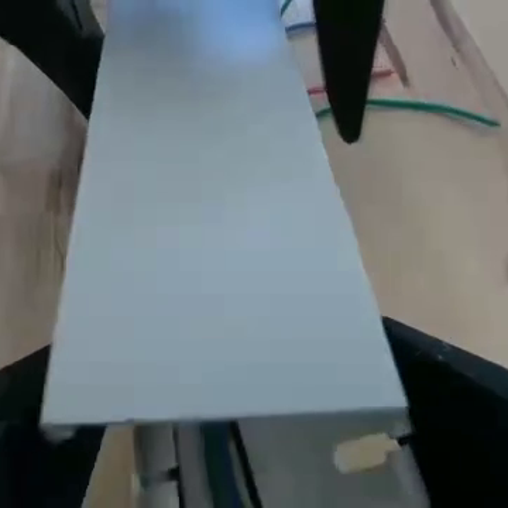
how much do we translate the arm in the plane normal to the approach direction to target the white strip seen at <219, 322>
Use millimetres. Digits only. Positive means right and up.
=> [-8, 22]
